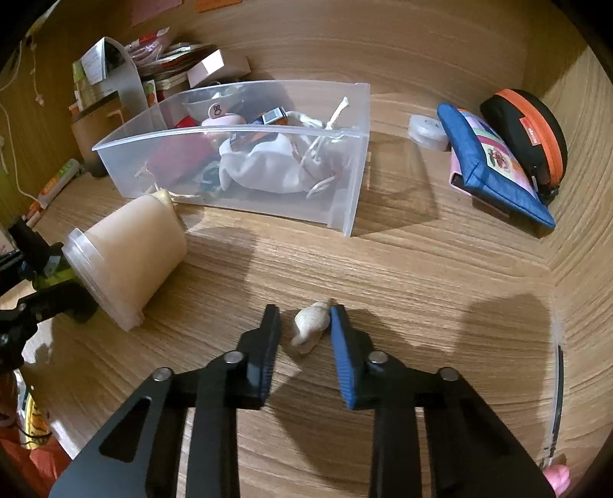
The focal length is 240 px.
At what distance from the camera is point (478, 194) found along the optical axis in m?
0.16

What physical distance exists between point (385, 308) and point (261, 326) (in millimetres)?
74

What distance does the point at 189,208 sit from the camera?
0.19m

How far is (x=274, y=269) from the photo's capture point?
0.488 ft

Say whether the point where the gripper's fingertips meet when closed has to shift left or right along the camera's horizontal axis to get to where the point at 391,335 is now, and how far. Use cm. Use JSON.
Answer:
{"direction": "right", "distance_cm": 4.9}

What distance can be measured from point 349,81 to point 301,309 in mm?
328

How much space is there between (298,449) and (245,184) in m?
0.17

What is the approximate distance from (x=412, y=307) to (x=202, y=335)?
12.4cm

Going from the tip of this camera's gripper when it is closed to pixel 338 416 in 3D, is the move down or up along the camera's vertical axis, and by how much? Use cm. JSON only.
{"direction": "down", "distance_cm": 4.2}

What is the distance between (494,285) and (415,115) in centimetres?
26.5

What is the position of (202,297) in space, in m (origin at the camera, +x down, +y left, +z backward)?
(0.027, 0.062, -0.135)

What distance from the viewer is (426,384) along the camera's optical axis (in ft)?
0.21

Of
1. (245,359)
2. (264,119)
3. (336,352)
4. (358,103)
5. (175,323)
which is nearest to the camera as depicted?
(245,359)

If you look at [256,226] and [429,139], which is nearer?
[256,226]

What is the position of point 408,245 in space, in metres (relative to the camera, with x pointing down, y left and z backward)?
(-0.007, -0.077, -0.160)

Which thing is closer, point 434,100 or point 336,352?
point 336,352

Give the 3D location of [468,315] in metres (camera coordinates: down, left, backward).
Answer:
(0.040, -0.109, -0.124)

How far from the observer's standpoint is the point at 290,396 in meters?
0.10

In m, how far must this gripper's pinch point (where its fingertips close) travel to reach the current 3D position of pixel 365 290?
0.04

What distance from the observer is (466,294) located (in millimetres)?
134

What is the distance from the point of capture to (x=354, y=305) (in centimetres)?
13.3

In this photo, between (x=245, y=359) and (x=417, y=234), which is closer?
(x=245, y=359)

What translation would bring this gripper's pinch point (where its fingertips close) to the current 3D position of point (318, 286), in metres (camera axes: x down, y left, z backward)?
(-0.018, -0.009, -0.012)

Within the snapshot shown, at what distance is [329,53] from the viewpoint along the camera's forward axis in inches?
9.72

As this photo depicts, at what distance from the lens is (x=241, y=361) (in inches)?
2.95

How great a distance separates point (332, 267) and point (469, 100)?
33.3 cm

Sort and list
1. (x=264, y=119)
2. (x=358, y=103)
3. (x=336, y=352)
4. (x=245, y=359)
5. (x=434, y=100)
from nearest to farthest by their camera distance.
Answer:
(x=245, y=359)
(x=336, y=352)
(x=264, y=119)
(x=358, y=103)
(x=434, y=100)
